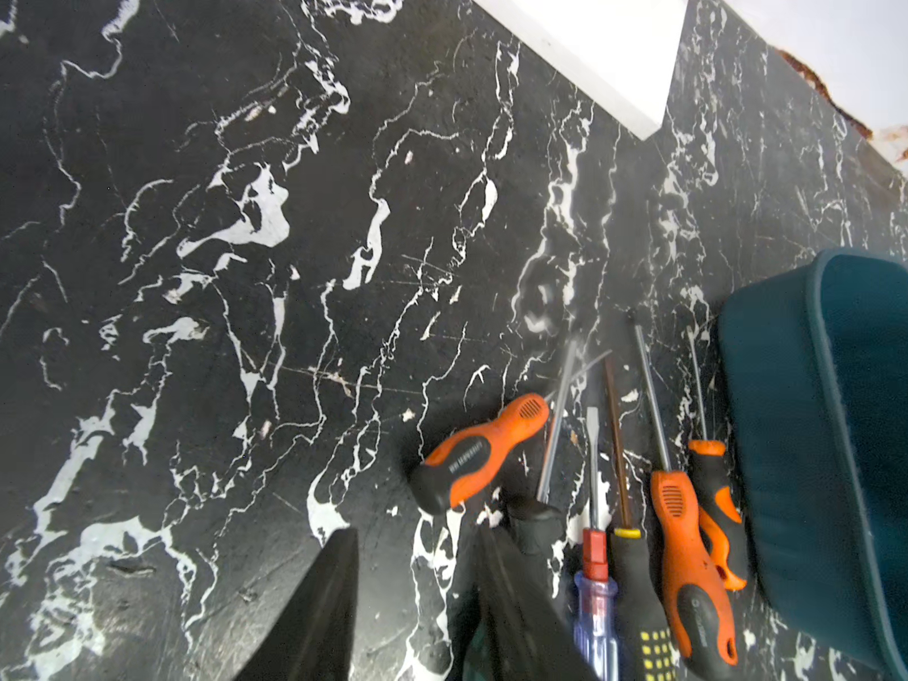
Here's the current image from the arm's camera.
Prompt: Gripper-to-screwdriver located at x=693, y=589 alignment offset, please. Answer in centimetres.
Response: Just 15.1 cm right and 12.7 cm down.

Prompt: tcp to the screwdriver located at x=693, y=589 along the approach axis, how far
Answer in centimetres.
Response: Around 6.6 cm to go.

